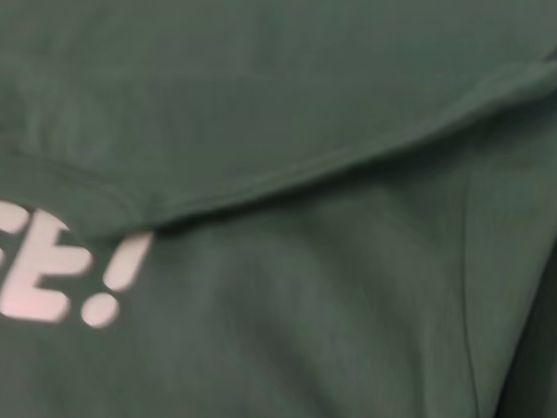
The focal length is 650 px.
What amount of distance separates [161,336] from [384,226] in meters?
0.094

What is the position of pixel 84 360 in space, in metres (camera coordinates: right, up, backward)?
(-0.072, -0.056, -0.250)

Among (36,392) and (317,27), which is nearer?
(36,392)

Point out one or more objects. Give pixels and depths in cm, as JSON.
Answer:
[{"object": "shirt", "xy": [325, 315], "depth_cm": 23.3}]

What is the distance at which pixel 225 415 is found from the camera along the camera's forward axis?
0.740 feet

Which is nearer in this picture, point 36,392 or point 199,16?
point 36,392

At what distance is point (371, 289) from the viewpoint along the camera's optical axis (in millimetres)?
237

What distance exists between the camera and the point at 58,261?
28.1cm

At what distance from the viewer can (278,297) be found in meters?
0.243

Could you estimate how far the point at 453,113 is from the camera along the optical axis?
27.0 cm

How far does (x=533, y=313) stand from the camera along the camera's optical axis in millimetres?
221

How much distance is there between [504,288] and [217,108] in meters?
0.155

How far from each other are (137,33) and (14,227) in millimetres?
126

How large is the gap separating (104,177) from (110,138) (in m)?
0.024

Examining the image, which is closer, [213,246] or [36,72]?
[213,246]

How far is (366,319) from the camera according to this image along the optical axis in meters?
0.230

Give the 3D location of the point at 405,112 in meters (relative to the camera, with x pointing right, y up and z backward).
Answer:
(0.055, 0.042, -0.281)

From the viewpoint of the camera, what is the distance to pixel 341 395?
0.218 meters
